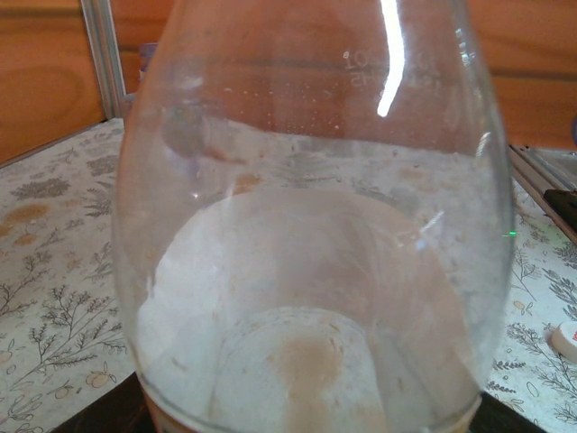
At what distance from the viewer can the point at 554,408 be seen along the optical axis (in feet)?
0.696

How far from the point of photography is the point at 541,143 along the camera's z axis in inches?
25.10

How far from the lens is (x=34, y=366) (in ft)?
0.723

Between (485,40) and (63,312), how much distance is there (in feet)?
2.235

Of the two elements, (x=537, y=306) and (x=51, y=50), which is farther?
(x=51, y=50)

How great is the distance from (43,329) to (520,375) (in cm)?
32.7

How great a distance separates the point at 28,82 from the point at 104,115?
0.182m

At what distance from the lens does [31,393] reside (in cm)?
20.5

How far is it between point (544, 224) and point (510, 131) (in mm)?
300

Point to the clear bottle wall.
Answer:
[306, 226]

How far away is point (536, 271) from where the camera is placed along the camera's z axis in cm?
32.7

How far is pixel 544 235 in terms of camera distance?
0.381 m

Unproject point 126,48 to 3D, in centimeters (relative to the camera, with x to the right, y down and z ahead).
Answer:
(-31.3, -32.3, 67.1)

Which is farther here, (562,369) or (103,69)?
(103,69)

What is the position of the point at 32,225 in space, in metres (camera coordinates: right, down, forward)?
(-0.263, 0.009, 0.357)

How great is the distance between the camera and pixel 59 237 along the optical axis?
0.340 metres

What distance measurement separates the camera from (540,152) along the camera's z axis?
2.009ft

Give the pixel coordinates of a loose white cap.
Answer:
(568, 338)

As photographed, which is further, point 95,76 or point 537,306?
point 95,76
